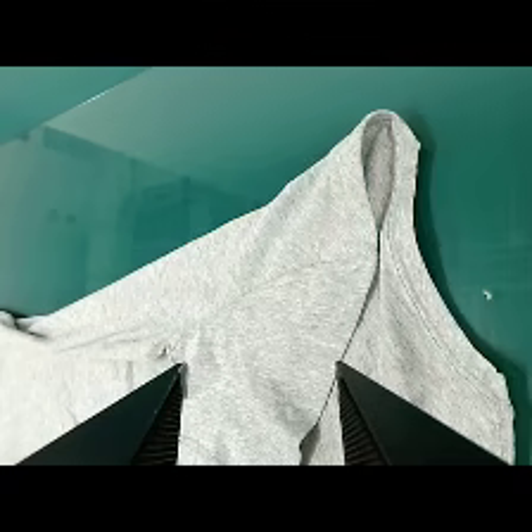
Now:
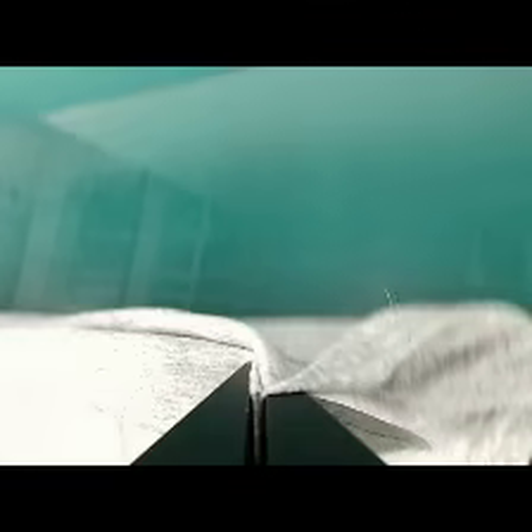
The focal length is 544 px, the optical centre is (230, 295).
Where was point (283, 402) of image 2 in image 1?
on the gripper
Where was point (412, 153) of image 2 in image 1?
[323, 80]
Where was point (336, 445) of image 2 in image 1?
on the gripper
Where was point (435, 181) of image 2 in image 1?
[339, 95]
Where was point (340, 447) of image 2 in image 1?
on the gripper
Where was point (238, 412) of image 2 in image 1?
on the gripper
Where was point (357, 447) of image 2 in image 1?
on the gripper
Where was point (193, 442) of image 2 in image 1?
on the gripper
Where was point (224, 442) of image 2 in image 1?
on the gripper
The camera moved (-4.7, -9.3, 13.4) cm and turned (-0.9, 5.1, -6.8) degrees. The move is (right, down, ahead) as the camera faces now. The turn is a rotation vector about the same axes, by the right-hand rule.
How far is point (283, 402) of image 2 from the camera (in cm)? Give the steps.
In image 1: it moves with the camera, so can't triangulate
Estimated depth ≈ 13.4 cm
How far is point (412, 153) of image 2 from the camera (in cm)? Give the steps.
In image 1: (323, 80)
Lens distortion: small
Without the rotation = (323, 80) rotated by (0.9, -5.1, 6.8) degrees = (299, 83)
Parallax in x = 299 − 412 = -113 px
Pixels from centre = 299 − 230 = 69 px
Depth = (focal length × move right − pixels from centre × move ahead) / parallax = (544 × (-4.7) − 69 × 13.4) / (-113) = (-2556.8 − 924.6) / (-113) = -3481.4 / (-113) = 30.8 cm
